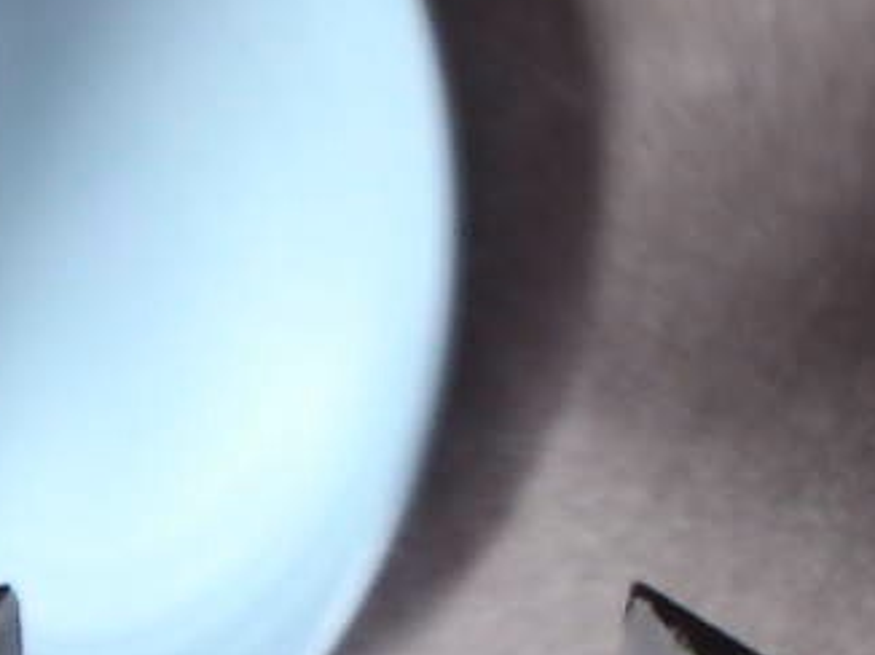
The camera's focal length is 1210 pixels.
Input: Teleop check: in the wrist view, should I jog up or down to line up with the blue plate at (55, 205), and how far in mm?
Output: up by 19
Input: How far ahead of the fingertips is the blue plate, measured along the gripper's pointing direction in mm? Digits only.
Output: 119
